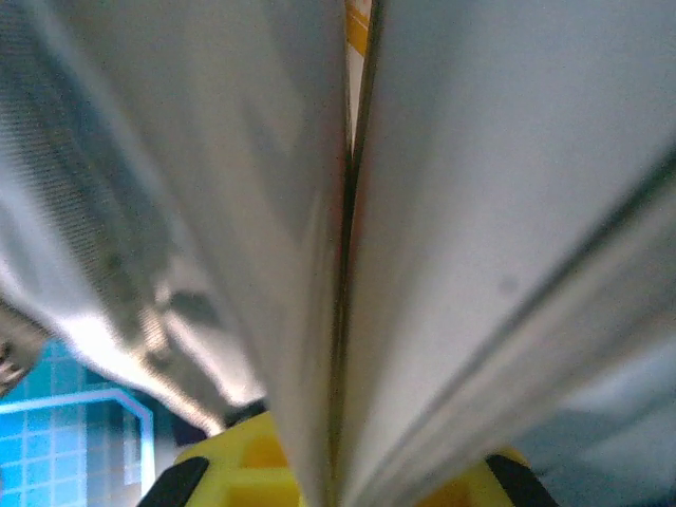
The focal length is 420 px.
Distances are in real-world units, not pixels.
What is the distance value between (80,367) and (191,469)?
2.389ft

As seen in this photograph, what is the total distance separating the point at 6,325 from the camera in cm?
11.8

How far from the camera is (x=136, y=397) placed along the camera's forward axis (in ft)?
2.244

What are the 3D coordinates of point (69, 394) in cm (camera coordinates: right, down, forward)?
(-42.5, 21.5, 64.3)

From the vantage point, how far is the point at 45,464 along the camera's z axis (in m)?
0.617

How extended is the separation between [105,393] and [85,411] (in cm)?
3.7

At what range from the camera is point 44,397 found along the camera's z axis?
2.064ft

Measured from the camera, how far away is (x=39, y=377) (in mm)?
630

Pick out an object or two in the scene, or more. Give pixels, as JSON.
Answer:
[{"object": "thin grey-white sheet", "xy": [475, 211]}]

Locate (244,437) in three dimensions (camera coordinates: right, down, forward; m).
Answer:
(-0.016, 0.030, 0.069)

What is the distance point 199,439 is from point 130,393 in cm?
14.2

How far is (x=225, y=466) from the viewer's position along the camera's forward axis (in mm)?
61

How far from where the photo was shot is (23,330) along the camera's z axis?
121mm

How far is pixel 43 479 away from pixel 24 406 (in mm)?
112

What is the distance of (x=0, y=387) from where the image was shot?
0.130 metres
